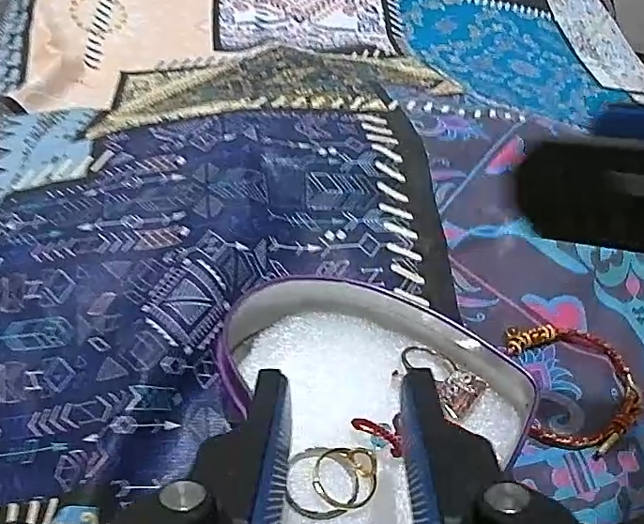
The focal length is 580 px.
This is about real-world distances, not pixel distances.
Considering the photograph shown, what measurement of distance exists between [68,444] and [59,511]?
24 millimetres

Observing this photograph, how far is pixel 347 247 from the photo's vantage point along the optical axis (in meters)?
0.234

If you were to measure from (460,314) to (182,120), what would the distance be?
15.5cm

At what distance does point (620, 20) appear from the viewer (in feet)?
5.227

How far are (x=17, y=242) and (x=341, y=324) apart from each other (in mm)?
134

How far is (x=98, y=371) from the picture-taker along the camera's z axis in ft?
0.596

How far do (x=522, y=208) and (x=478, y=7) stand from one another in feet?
1.851

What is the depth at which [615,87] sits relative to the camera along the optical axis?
1.794 ft

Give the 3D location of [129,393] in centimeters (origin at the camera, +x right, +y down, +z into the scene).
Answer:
(-6.2, 4.2, 17.5)

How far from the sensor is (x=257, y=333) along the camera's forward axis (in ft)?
0.605

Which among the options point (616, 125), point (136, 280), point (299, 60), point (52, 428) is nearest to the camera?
point (616, 125)

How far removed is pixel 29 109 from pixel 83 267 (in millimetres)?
198

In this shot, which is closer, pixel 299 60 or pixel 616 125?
pixel 616 125

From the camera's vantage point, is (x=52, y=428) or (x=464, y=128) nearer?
(x=52, y=428)

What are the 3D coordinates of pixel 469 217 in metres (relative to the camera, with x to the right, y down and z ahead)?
(0.065, -0.020, 0.248)

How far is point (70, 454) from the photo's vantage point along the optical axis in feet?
0.560

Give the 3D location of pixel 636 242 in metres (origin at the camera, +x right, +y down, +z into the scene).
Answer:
(0.054, -0.003, 0.088)

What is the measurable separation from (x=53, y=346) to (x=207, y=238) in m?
0.070

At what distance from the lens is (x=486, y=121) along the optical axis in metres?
0.294

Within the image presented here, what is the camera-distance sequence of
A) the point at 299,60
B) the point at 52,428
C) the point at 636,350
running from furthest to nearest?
1. the point at 299,60
2. the point at 636,350
3. the point at 52,428

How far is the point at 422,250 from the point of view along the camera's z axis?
23.8 cm

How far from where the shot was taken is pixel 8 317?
0.632 ft

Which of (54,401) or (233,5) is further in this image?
(233,5)
